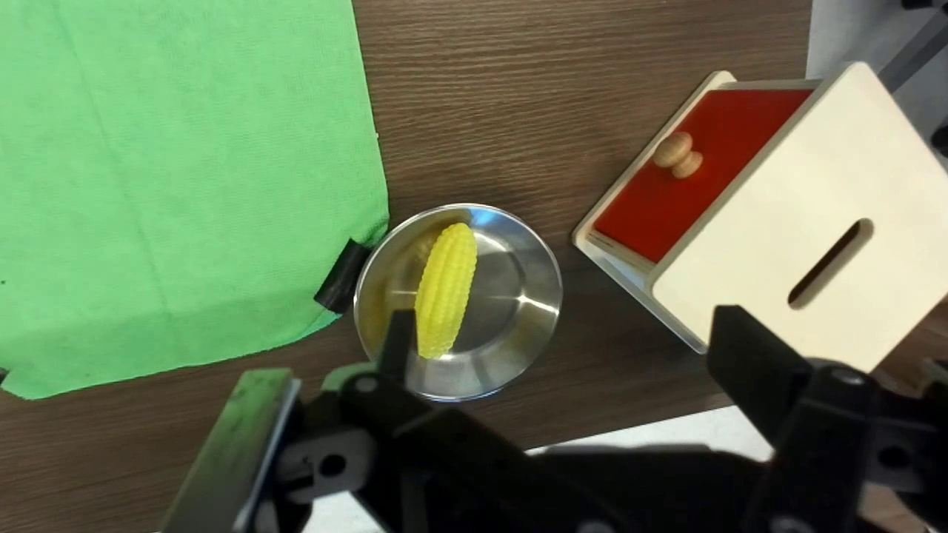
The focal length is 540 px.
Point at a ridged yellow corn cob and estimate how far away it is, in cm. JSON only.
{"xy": [439, 300], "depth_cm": 32.8}
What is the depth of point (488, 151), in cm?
35.0
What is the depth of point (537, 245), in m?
0.348
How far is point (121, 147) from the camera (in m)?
0.309
